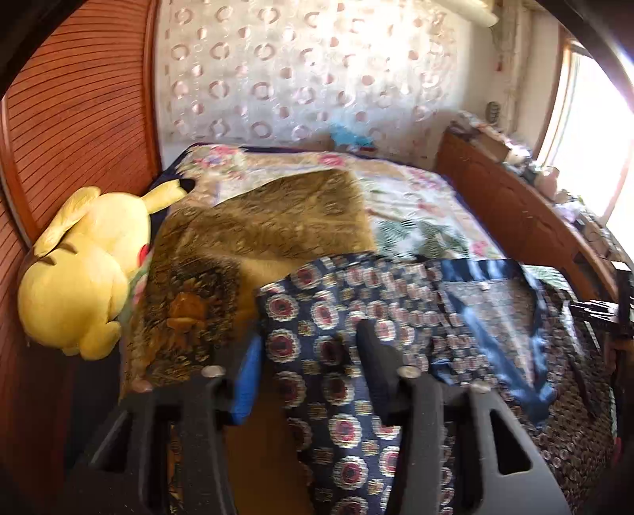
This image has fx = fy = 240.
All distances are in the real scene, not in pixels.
Quick check: how far is the spot at pixel <461, 228> from the spot at pixel <377, 169>?
=> 21.4 inches
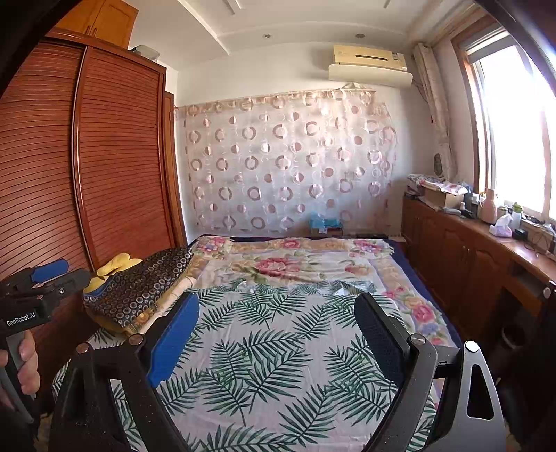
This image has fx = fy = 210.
Quick check: how far is the spot at pixel <298, 202> from the spot at pixel <151, 205>?
=> 55.8 inches
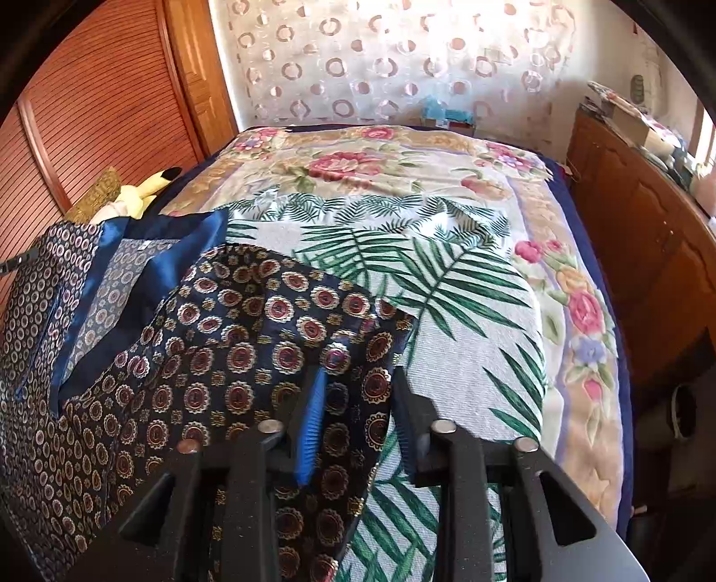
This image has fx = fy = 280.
Quick check: how far is the spot at pixel <147, 333> from the spot at pixel <268, 105>?
=> 84.4 inches
